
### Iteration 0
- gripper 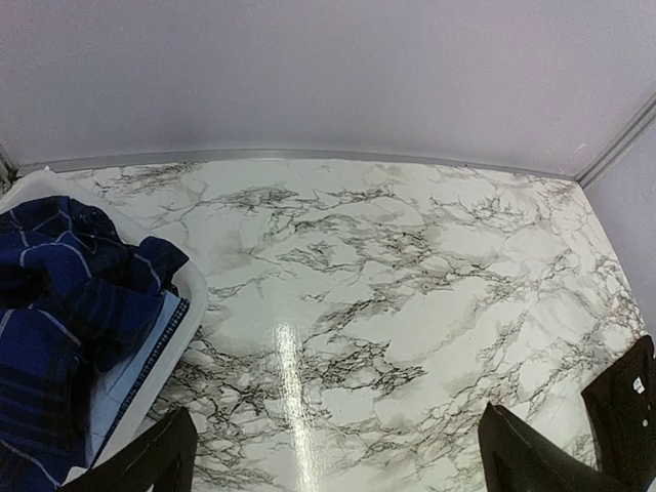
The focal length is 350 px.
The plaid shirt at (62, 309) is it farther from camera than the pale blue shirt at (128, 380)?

no

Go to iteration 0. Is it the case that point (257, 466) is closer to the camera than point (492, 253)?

yes

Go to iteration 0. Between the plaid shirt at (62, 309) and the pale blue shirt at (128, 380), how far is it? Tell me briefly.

About 7.8 centimeters, straight-line.


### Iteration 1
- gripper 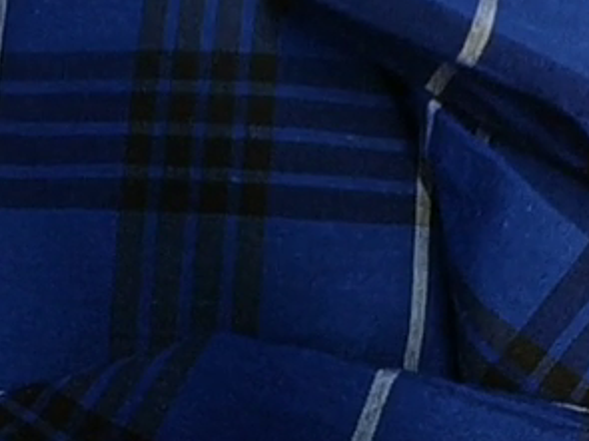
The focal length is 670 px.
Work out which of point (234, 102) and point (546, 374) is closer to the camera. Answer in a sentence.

The closer one is point (546, 374).

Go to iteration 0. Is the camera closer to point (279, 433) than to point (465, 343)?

yes


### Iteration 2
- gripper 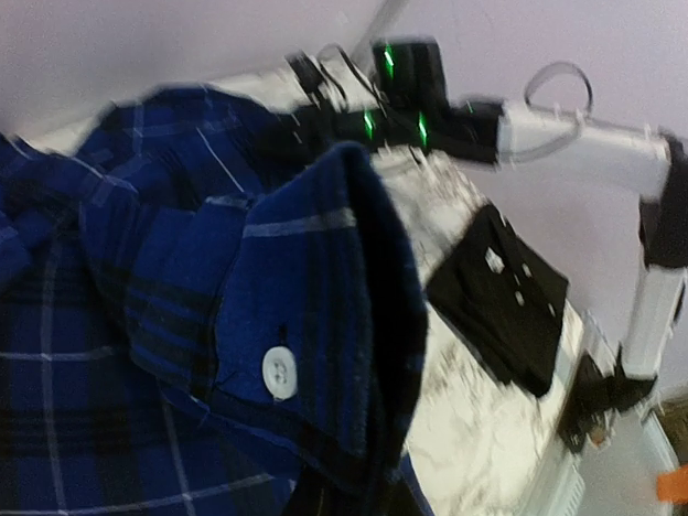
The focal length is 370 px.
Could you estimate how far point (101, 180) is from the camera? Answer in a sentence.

The depth is 30.0 centimeters.

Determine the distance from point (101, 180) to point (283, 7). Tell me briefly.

Just about 37.6 centimeters.


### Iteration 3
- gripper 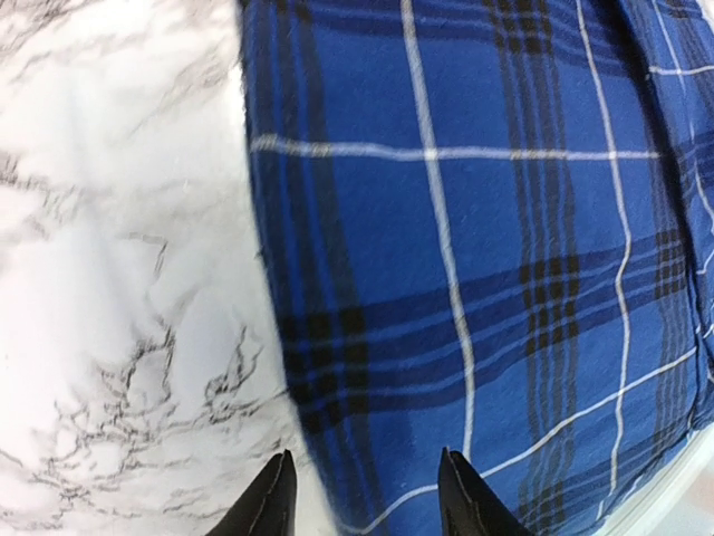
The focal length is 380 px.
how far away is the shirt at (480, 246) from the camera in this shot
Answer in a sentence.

That's 12.7 centimeters.

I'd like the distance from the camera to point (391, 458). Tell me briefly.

Estimated at 12.6 centimeters.

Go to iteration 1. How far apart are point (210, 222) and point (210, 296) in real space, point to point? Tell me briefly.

Somewhere around 1.7 centimeters.


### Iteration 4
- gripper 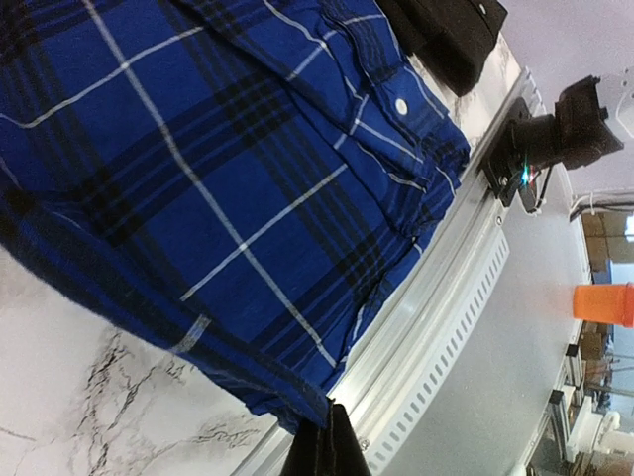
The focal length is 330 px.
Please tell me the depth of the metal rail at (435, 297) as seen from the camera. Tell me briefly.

28.0 centimeters from the camera.

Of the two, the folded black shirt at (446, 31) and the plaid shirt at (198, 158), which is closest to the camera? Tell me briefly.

The plaid shirt.

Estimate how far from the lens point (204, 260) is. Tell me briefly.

Estimated at 16.8 centimeters.

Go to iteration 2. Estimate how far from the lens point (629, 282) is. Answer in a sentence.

Its depth is about 56.7 centimeters.

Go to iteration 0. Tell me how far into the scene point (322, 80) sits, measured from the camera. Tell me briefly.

Close to 40.9 centimeters.

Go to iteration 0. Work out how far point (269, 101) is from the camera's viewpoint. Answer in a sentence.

Its depth is about 42.4 centimeters.

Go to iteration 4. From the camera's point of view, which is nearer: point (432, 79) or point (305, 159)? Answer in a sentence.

The nearer one is point (305, 159).

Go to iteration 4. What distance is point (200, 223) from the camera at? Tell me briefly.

16.8 centimeters from the camera.

